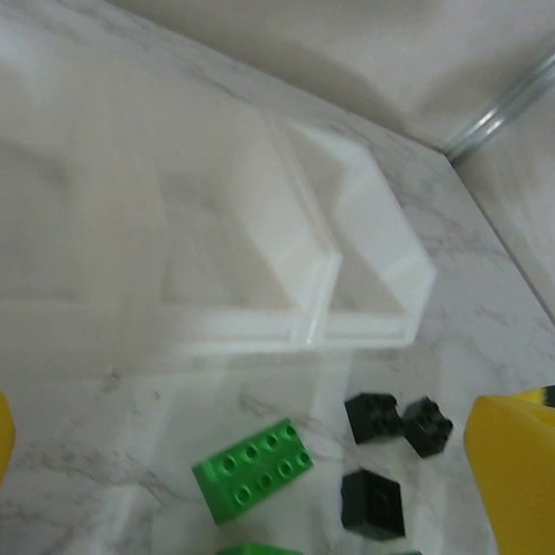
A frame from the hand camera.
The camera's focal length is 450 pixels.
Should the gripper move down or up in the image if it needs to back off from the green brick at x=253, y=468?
up
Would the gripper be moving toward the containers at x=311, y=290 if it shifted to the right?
yes
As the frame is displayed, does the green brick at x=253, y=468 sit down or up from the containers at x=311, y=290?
down
